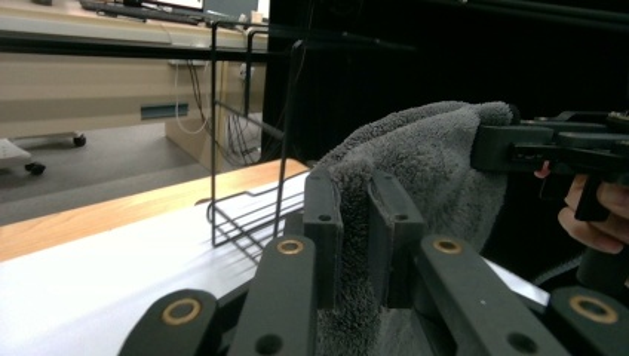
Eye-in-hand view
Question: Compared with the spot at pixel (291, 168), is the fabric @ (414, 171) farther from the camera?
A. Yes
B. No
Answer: B

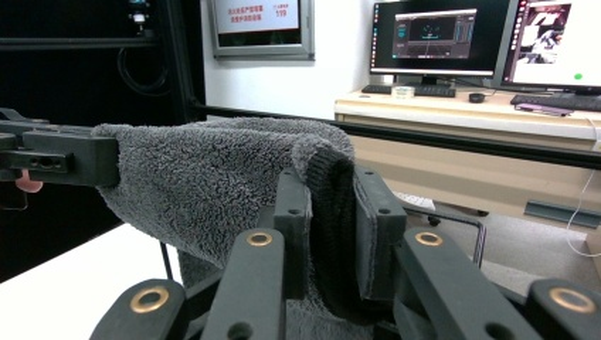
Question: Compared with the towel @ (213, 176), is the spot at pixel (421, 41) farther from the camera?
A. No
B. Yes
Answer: B

